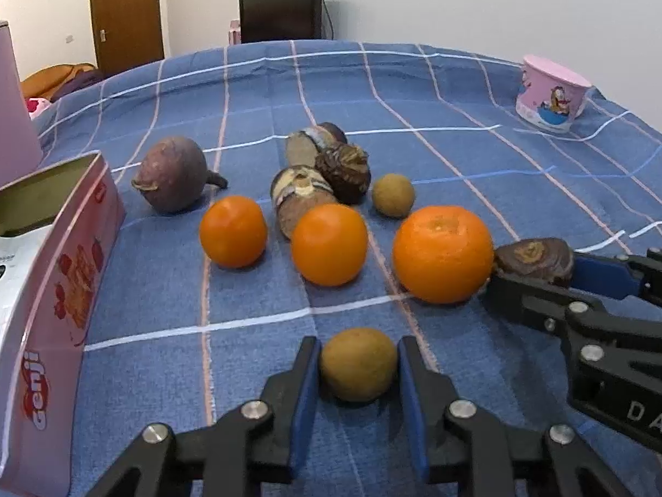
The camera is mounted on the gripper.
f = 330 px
Which side of the image, left or right, is farther from the blue checked cloth at (559, 174)? left
Using column numbers that increase to the right, is the column of the small round brown fruit at (357, 373) the smaller number compared with the pink cartoon mug? yes
Is it correct to say that the big orange at (442, 254) sits nearer to the camera than the pink cartoon mug? yes
Rotate this picture by 180°. Which side is the purple root on relative to the small round brown fruit at (357, 373), right or left? right
Does the small round brown fruit at (357, 373) fail to be nearer the camera than the pink cartoon mug? no
Which appears later when sweeping across the photo from left to right, the pink cartoon mug or the big orange at (442, 254)? the pink cartoon mug
